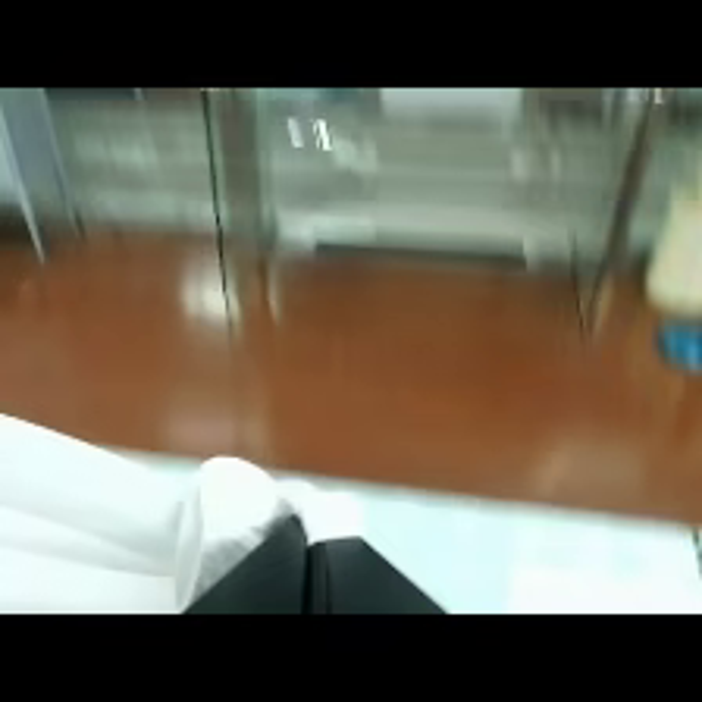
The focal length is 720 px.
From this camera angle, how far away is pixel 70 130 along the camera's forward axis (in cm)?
263.0

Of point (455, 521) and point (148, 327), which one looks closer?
point (455, 521)

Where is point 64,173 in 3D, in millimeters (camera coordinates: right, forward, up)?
(-921, 2754, 828)

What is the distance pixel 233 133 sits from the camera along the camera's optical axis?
2453 mm

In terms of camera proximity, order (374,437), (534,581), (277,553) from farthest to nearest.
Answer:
1. (374,437)
2. (534,581)
3. (277,553)

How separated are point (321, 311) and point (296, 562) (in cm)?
233.0

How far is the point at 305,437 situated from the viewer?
1.976 meters

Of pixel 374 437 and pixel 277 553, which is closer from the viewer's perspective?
pixel 277 553

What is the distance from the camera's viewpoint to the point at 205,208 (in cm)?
277.0

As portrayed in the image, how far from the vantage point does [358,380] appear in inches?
85.51

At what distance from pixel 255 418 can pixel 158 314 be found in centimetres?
64.5

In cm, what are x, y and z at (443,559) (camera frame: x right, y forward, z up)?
(16.6, 85.8, -20.3)

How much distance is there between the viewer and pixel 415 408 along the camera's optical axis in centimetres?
206.9

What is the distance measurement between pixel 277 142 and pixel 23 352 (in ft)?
3.651

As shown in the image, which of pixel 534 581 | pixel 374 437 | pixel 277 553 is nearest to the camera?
pixel 277 553

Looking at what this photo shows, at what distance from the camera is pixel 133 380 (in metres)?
2.166

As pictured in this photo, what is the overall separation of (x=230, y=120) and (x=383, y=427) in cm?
119.3

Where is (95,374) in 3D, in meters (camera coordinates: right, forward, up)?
(-0.638, 2.192, 0.047)

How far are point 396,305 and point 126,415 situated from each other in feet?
3.321

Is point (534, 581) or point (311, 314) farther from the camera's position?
point (311, 314)

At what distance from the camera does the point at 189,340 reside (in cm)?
233.6

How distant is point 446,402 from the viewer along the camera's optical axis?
2.088 metres

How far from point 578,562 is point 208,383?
4.790 ft
